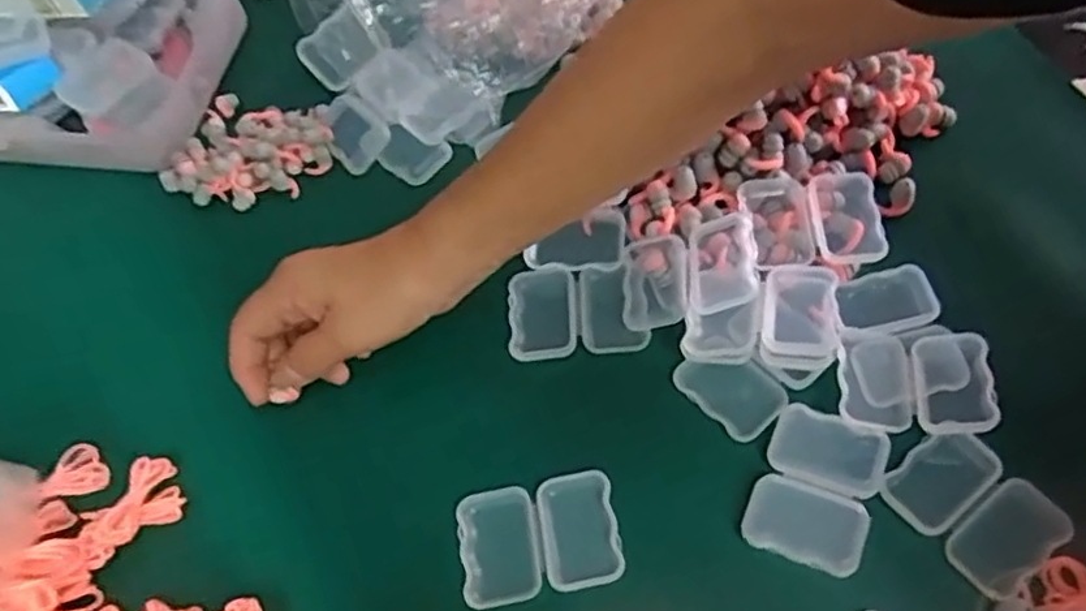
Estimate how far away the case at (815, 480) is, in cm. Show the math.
Edges: (841, 417), (790, 560)
Real span: about 7.4 cm
Span in pixels = sqrt((841 - 790)^2 + (560 - 417)^2) = 152 px
Focal length: about 800 px
Depth = focal length * real span / span in pixels = 800 * 7.4 / 152 = 38.9 cm
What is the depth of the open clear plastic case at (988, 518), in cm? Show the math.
Edges: (911, 449), (1037, 569)
Real span: about 8.5 cm
Span in pixels = sqrt((1037 - 911)^2 + (569 - 449)^2) = 174 px
Depth = focal length * real span / span in pixels = 800 * 8.5 / 174 = 39.1 cm
